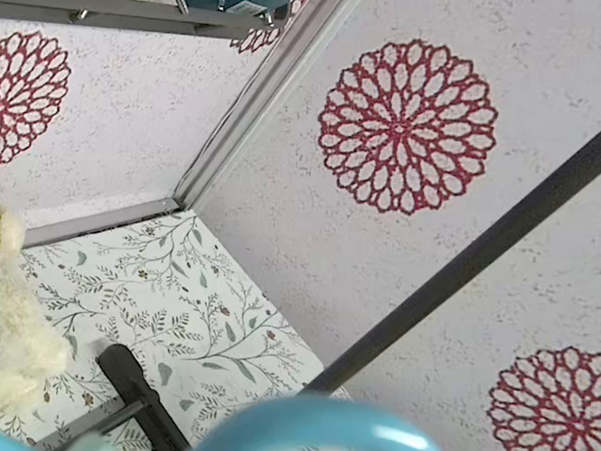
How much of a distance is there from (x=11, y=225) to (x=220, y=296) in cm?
39.0

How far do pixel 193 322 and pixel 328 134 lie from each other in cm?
33.6

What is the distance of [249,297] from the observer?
0.935 m

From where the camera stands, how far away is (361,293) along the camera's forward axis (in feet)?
3.168

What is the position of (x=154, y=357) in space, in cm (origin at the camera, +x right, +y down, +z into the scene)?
(-17.5, 15.1, 71.5)

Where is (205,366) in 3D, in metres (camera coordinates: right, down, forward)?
(-0.121, 0.167, 0.764)

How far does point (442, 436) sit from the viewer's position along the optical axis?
37.27 inches

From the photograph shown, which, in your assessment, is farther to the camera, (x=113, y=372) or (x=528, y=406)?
(x=528, y=406)

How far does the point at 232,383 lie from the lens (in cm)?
77.5

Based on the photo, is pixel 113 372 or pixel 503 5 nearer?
pixel 113 372

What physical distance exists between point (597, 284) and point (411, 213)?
0.205 meters

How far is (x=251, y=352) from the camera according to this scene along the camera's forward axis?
844 mm

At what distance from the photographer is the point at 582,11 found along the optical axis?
32.29 inches

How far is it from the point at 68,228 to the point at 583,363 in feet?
2.087

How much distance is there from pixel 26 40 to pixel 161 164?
1.407 ft

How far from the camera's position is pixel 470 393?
92.4 cm

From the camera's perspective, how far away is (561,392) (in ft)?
2.895

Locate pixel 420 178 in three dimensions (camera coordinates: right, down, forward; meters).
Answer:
(0.142, -0.060, 0.913)

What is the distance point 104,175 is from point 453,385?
0.541 meters

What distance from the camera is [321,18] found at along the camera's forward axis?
0.916 metres
